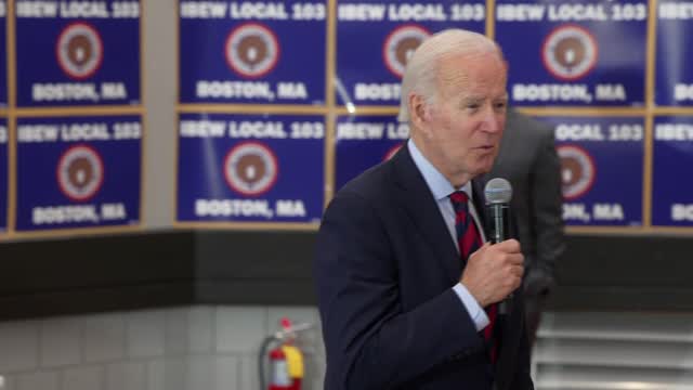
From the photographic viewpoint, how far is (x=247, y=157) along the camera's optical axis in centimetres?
1356

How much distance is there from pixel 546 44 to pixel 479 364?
7.55m

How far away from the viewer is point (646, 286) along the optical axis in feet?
44.2

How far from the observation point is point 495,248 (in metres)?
5.65

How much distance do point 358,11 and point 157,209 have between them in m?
1.30

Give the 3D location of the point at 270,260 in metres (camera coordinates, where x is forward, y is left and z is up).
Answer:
(13.68, 0.36, -0.30)

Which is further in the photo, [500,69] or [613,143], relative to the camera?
[613,143]

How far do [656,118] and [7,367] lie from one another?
3.11 m

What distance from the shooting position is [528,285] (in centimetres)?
1200

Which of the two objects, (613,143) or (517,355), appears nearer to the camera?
(517,355)

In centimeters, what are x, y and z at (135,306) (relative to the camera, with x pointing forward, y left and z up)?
(1338, 96, -51)

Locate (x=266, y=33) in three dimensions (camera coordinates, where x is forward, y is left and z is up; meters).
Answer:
(13.54, 0.37, 0.75)

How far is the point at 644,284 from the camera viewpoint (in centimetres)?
1348

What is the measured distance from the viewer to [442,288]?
584 cm

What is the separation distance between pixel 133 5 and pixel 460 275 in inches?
295

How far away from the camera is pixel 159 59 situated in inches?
527

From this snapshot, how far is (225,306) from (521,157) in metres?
2.46

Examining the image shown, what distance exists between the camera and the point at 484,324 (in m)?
5.71

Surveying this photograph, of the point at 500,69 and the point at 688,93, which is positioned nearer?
the point at 500,69

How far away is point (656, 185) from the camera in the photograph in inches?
525

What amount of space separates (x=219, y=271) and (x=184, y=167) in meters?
0.53
